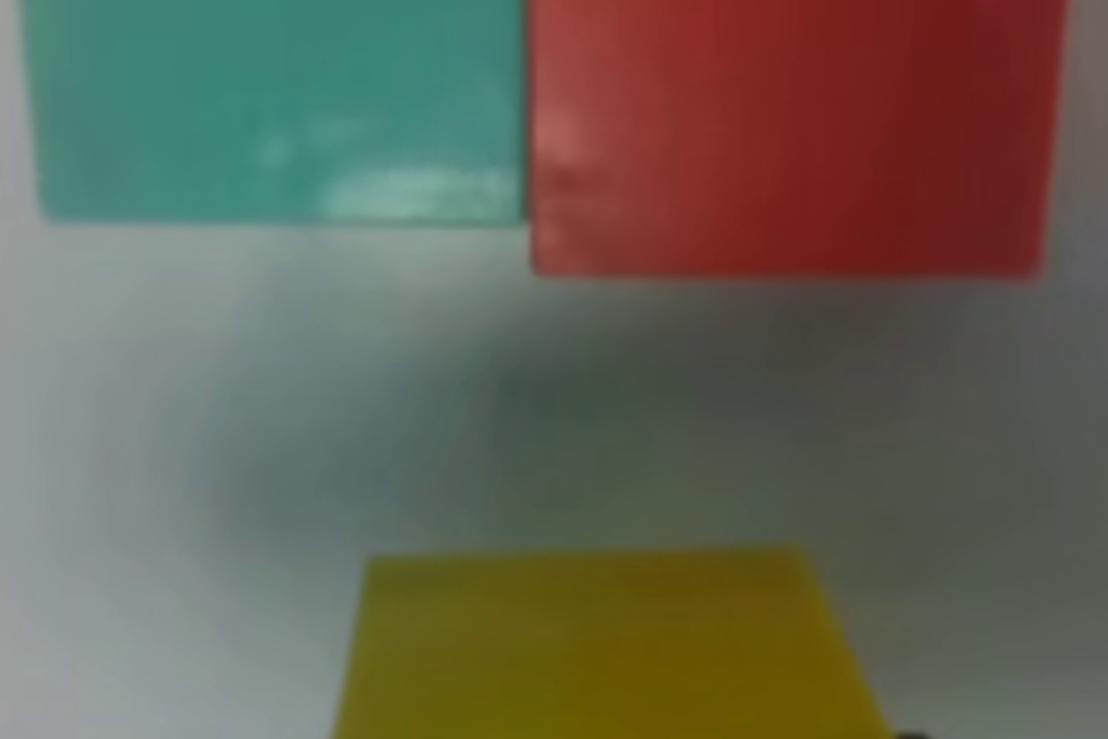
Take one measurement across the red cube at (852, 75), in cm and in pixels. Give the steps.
Real size ~ 4.0 cm
Endpoints: (528, 75), (1058, 75)
Size in pixels = 1058 - 528 = 530 px
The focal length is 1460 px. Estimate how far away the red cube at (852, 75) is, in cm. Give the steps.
Distance = focal length * real size / size in pixels = 1460 * 4.0 / 530 = 11.0 cm
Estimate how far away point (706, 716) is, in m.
0.112
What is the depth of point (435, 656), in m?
0.120
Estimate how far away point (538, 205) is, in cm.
11.4
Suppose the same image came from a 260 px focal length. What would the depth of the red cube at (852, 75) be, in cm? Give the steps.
Distance = focal length * real size / size in pixels = 260 * 4.0 / 530 = 2.0 cm
